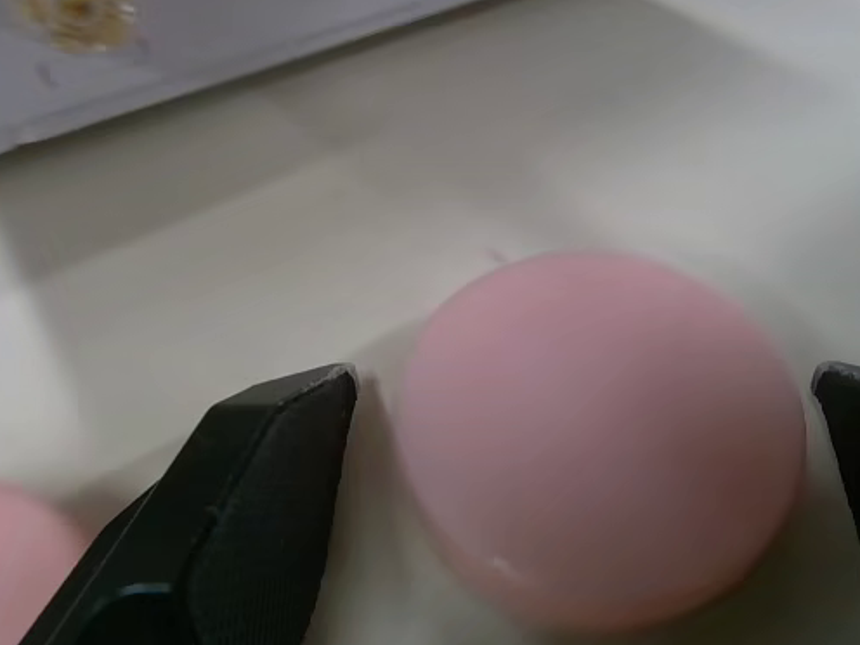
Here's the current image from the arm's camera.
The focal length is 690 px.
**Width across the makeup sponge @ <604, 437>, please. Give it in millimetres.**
Something like 48 millimetres.

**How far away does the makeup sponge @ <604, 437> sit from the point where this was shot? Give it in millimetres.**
Around 83 millimetres.

